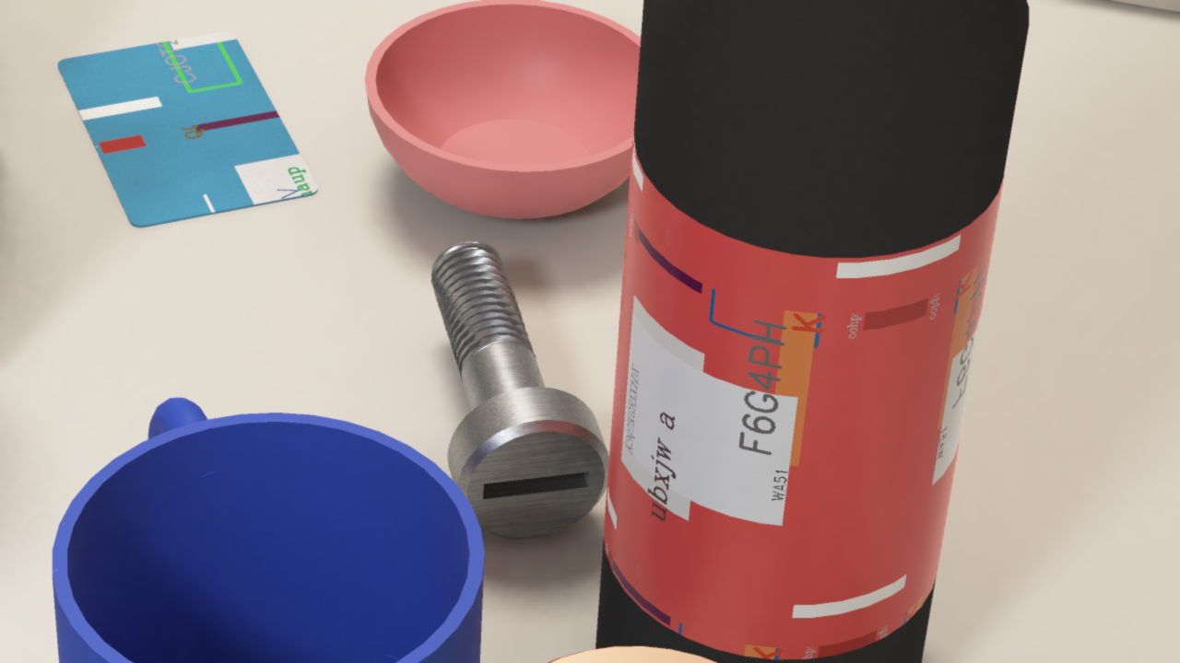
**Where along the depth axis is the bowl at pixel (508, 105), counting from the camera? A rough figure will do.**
88 centimetres

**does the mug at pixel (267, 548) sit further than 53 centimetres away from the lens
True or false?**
True

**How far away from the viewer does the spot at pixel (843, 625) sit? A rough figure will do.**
66 centimetres

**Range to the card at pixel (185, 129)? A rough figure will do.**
87 centimetres

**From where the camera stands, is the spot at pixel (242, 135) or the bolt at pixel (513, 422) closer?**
The bolt at pixel (513, 422)

